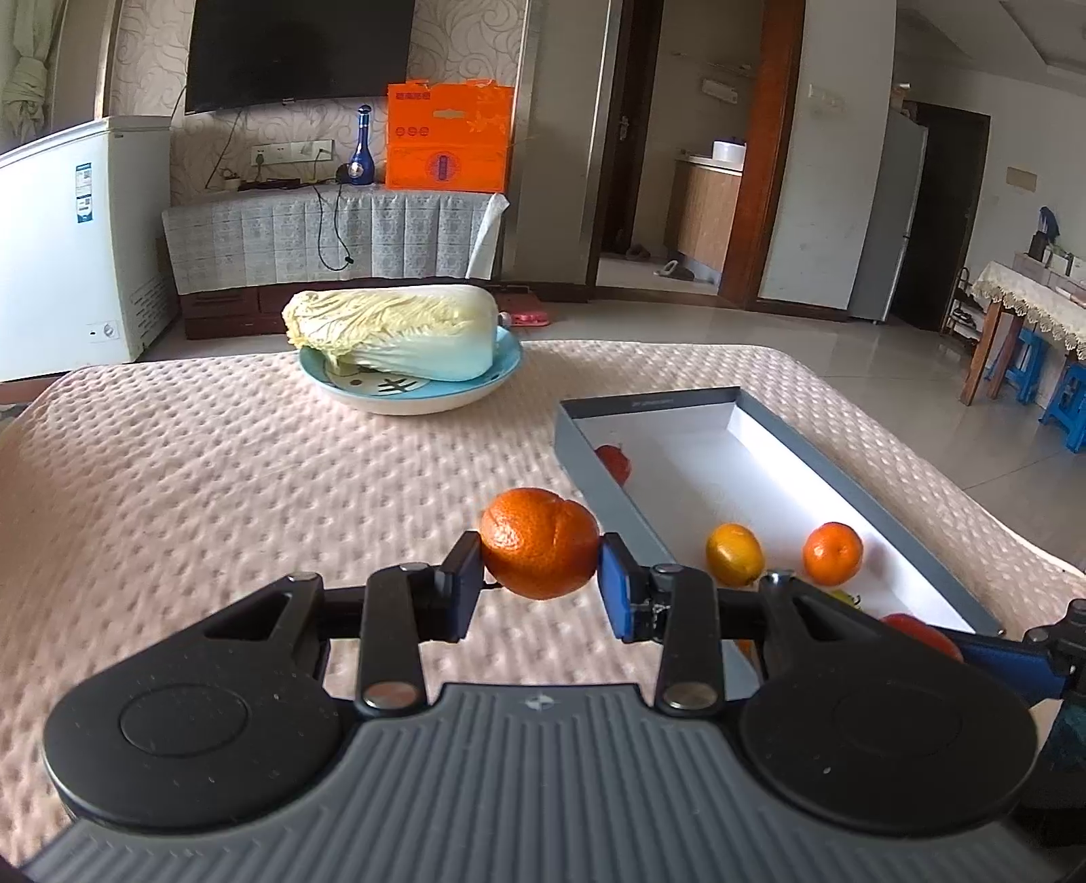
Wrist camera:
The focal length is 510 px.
### Suppose you skip the orange located at (541, 541) except when it is farther from the camera than the cabbage. Do you skip the orange located at (541, 541)?
yes

### If the cabbage and the orange located at (541, 541) swapped places, would the cabbage end up closer to the camera than it is now?
yes

### To crop the orange located at (541, 541) out of the photo while keeping the cabbage, which edge should you trim from: bottom or top?
bottom

